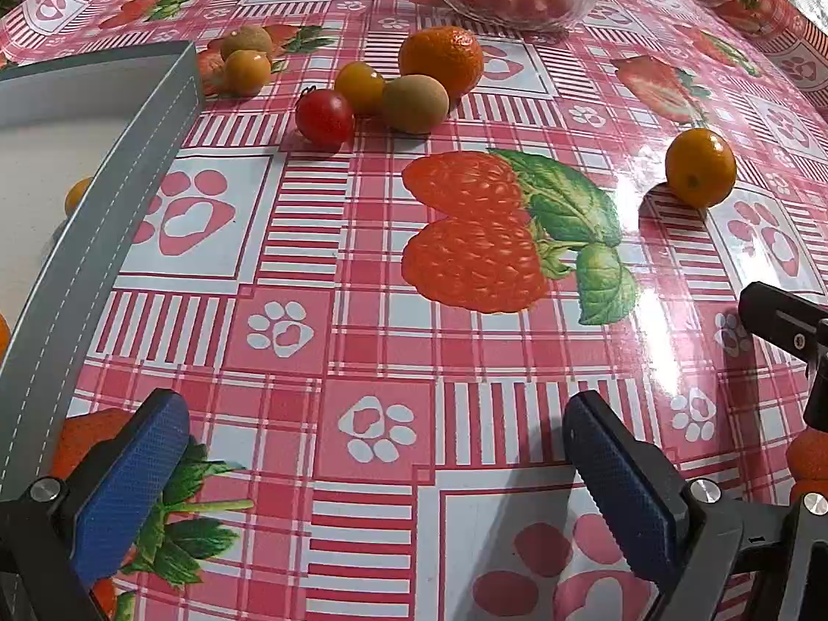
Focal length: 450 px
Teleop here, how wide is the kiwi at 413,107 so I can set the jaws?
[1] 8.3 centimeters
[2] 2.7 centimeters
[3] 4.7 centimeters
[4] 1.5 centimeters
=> 2
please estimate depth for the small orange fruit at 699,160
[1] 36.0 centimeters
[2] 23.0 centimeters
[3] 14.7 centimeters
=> 3
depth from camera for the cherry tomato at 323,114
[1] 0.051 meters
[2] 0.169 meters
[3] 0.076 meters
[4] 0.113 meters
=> 2
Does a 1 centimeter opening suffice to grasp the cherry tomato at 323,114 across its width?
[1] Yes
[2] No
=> 2
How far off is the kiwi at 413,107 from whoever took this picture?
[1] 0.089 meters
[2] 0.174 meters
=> 2
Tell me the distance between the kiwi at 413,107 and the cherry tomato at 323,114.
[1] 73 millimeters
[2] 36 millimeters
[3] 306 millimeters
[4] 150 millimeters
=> 2
